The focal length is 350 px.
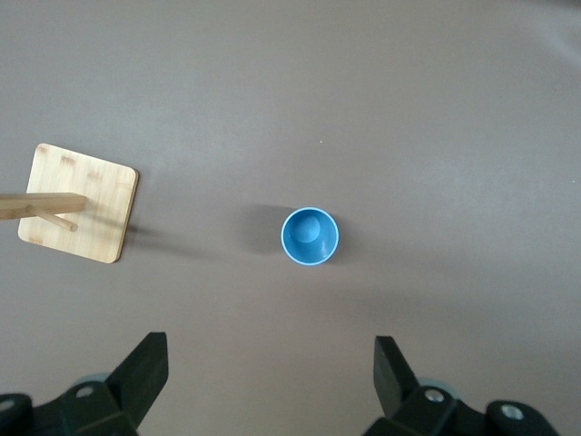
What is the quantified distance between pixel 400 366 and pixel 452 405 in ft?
0.077

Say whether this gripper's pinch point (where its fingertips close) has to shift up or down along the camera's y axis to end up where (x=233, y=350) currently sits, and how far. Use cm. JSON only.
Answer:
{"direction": "down", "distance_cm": 15.5}

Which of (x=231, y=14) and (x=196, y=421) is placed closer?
(x=231, y=14)

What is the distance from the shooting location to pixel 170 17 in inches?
21.62

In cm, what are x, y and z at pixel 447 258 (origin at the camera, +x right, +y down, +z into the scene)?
(26.0, 6.2, 59.4)

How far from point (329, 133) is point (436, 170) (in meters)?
0.187

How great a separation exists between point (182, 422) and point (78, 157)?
47.5 cm

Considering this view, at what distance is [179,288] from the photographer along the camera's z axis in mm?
584

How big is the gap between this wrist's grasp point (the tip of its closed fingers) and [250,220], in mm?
425

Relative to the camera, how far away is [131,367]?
0.396 feet

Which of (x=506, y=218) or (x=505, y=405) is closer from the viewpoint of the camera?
(x=505, y=405)

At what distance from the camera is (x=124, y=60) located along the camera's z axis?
1.812 ft

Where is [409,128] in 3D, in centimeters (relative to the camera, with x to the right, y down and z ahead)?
(19.1, -15.3, 57.5)

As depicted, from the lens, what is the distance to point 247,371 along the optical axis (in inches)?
23.56

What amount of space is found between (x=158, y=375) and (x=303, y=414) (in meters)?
0.541

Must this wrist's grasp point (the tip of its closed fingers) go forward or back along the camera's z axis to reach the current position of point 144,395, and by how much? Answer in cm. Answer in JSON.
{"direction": "back", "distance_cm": 3.5}

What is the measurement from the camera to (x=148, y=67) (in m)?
0.554

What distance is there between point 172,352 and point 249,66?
48.9 centimetres

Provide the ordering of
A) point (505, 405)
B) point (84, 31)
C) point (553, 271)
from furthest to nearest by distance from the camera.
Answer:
point (553, 271) → point (84, 31) → point (505, 405)

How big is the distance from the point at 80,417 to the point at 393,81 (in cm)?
59.3

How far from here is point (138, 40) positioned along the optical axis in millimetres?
550

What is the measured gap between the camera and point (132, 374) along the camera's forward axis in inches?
4.65

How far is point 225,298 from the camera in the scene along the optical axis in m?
0.588

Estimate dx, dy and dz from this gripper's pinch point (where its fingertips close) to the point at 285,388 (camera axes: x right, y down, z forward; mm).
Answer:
(-3, 223, 438)

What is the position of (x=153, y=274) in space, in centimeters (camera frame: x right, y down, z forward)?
(-23.1, 8.8, 58.1)

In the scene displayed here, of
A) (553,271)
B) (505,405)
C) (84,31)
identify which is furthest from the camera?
(553,271)

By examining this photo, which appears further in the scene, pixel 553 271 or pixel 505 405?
pixel 553 271
